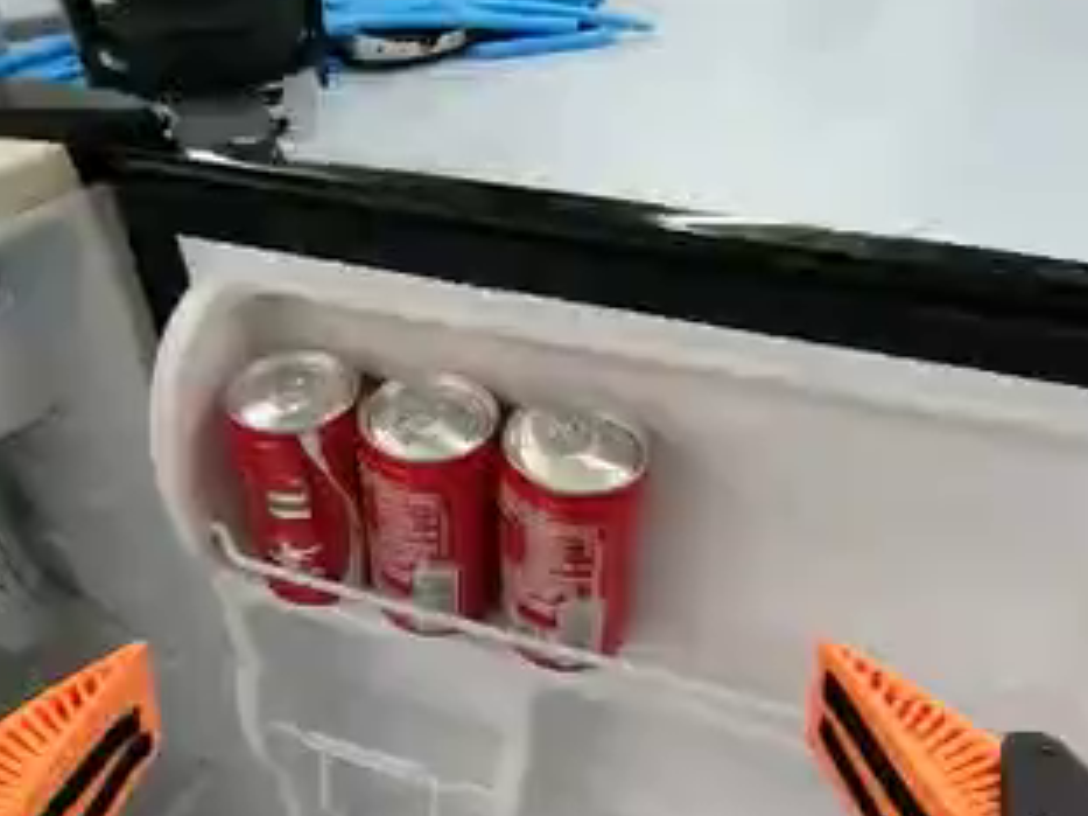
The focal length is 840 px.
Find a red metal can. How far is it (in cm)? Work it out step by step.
Position in the image: (428, 429)
Edge pixels: (430, 376), (430, 611)
Size in pixels = 611 − 376 = 235 px
Actual size ≈ 9.5 cm
Distance from the camera = focal length × actual size ÷ size in pixels = 840 × 9.5 ÷ 235 = 34.0 cm
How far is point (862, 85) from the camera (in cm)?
290.6
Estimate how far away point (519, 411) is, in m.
0.314
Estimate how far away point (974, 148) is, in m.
2.472
